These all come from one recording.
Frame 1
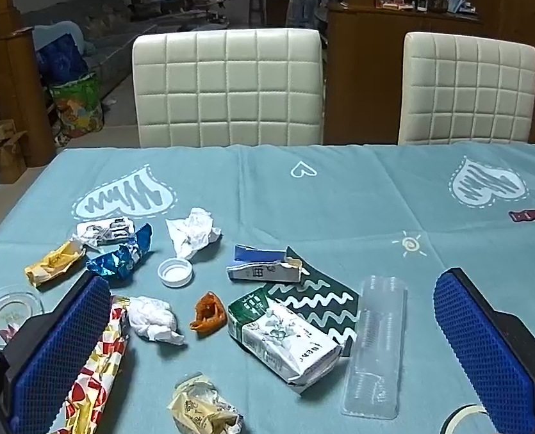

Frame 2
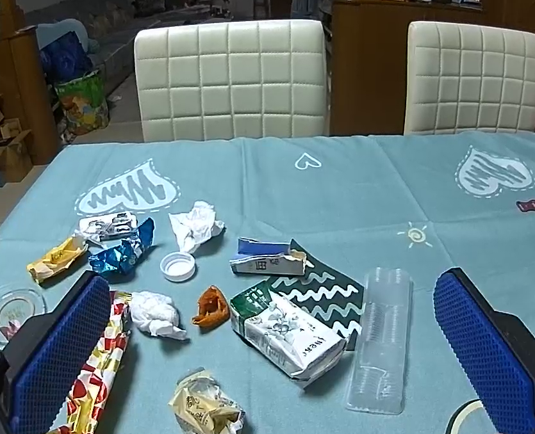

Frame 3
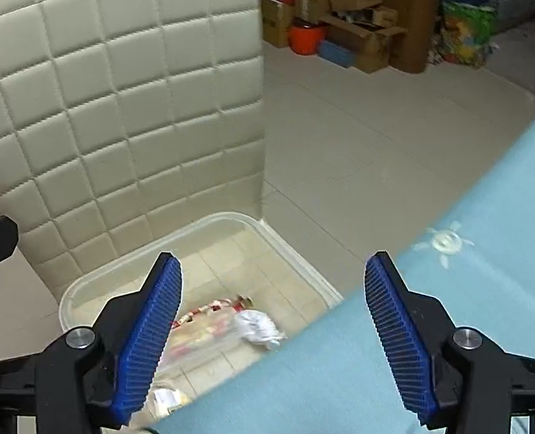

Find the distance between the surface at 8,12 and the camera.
approximately 293 mm
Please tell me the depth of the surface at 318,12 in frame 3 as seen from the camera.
approximately 1983 mm
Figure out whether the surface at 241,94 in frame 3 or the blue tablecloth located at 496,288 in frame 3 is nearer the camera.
the blue tablecloth located at 496,288 in frame 3
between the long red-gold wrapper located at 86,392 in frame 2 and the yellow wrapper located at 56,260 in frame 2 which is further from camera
the yellow wrapper
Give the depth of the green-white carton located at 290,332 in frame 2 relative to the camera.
approximately 342 mm
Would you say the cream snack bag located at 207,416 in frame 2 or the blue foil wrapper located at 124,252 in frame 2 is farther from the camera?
the blue foil wrapper
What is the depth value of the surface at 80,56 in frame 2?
approximately 2500 mm
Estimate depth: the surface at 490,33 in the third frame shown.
approximately 2057 mm
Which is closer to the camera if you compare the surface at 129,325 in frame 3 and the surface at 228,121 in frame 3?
the surface at 129,325 in frame 3
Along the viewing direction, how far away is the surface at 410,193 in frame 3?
approximately 1404 mm
